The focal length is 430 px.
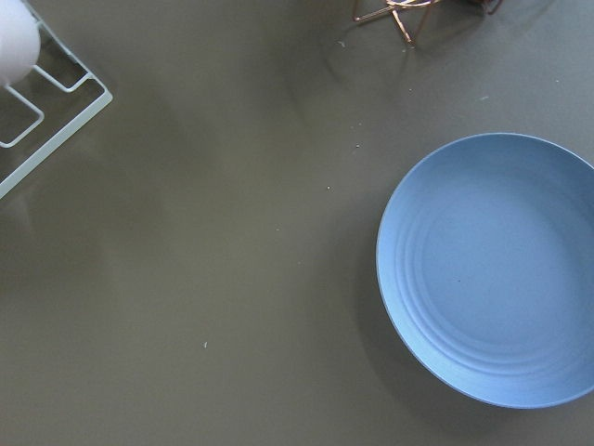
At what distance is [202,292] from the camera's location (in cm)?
36.9

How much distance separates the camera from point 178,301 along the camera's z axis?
1.205 feet

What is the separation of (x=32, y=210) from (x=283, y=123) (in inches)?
9.37

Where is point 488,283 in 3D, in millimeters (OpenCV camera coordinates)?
(166, 50, 374)

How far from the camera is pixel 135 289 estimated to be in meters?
0.369

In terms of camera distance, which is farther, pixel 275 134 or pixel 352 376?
pixel 275 134

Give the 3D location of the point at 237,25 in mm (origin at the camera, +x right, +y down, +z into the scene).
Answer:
(-59, -196, 424)

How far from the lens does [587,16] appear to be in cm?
43.3

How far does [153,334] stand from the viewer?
36.1 centimetres

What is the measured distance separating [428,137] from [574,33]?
0.624 feet

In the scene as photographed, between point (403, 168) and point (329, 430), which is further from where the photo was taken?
point (403, 168)

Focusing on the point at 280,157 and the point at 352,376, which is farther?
the point at 280,157

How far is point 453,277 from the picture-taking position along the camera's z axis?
1.228 feet

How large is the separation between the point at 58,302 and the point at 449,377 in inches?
12.94

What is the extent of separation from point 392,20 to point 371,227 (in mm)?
210

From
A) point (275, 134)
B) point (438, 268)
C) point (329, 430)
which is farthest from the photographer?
point (275, 134)

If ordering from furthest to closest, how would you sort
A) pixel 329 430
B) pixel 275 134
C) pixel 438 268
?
pixel 275 134
pixel 438 268
pixel 329 430

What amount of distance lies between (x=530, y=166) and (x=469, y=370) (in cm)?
18.6

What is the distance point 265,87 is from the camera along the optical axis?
41.0 cm

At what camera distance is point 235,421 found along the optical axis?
1.143 feet

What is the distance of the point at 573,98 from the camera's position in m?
0.415

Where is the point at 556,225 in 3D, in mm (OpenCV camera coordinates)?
(231, 0, 384)

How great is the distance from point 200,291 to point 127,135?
16.0 cm
